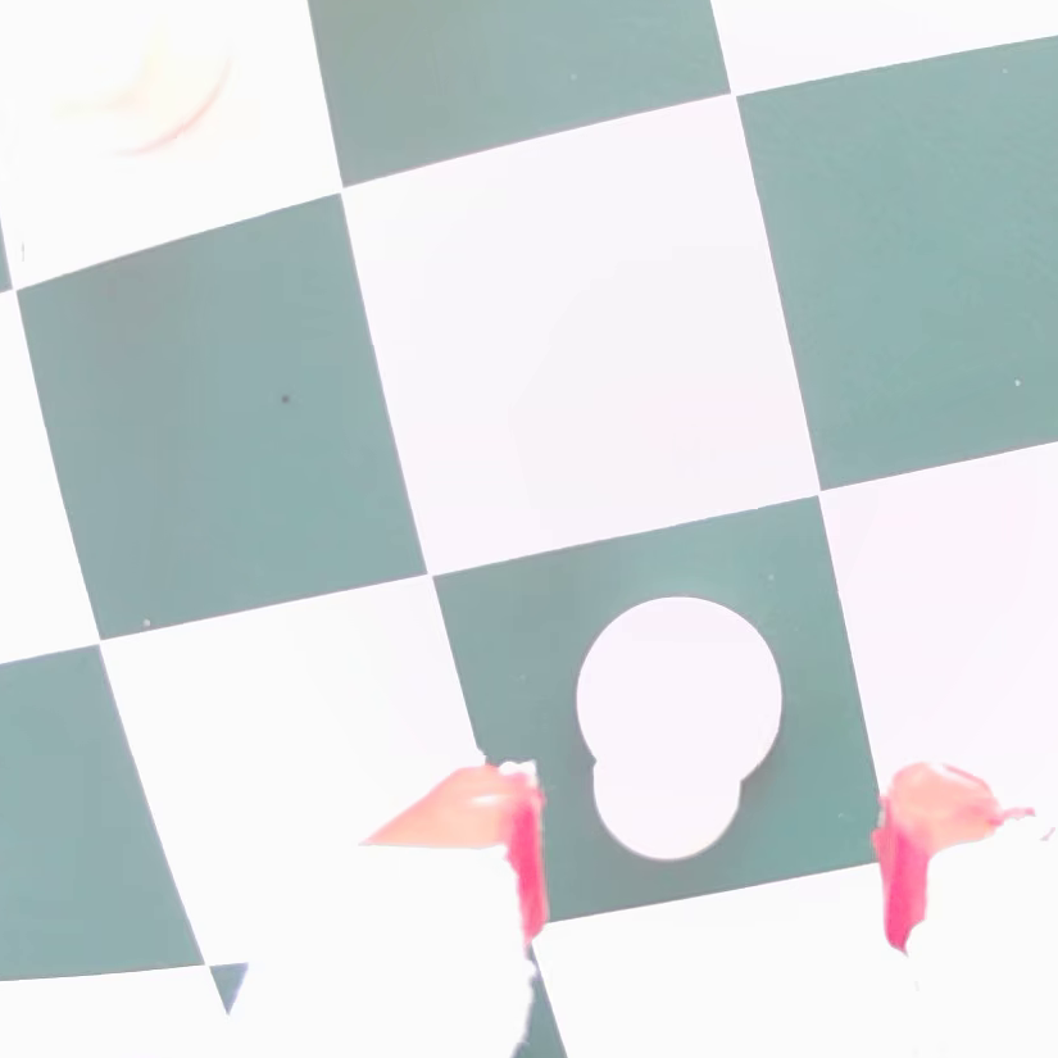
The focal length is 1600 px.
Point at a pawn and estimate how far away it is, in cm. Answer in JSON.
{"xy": [677, 717], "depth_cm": 14.4}
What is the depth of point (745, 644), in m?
0.146
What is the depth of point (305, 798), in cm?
15.1
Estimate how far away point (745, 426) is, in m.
0.144
